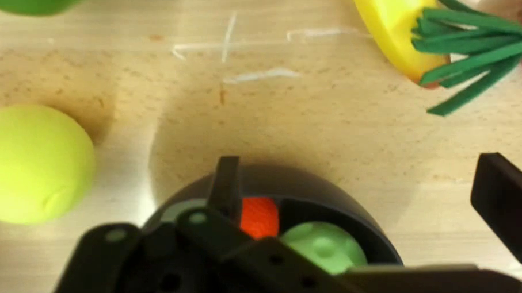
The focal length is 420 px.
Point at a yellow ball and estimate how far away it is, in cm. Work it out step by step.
Location: (25, 161)
Edges: (25, 105), (25, 223)
Size in the image = 223 - 105 = 118 px
Physical size ~ 5.7 cm
Depth = focal length * physical size / size in the image = 420 * 5.7 / 118 = 20.3 cm
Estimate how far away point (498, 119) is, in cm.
26.1
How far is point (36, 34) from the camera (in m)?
0.213
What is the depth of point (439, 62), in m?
0.201
